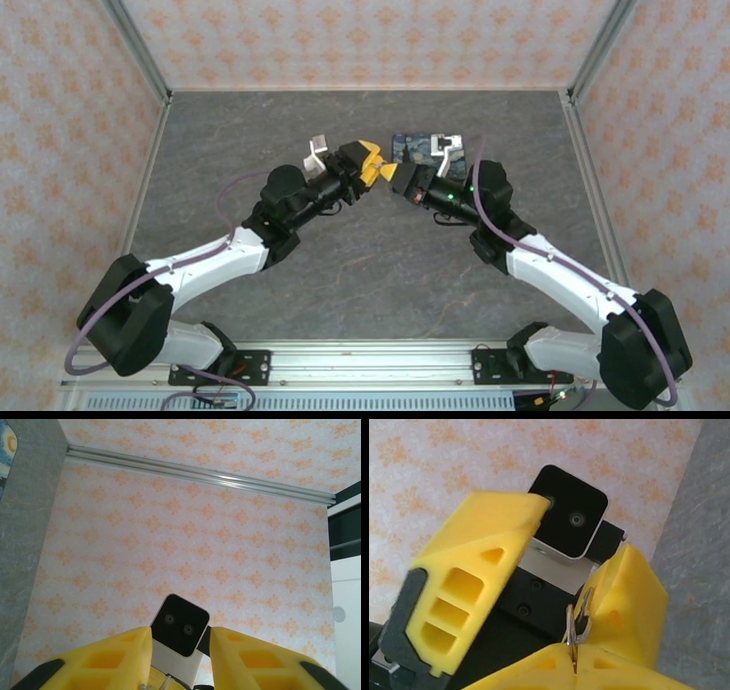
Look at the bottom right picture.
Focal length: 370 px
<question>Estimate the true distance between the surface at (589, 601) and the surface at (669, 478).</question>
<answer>~72.6 centimeters</answer>
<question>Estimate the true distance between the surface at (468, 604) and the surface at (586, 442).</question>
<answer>~68.8 centimeters</answer>
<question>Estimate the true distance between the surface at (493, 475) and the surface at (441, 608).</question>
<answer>~63.2 centimeters</answer>
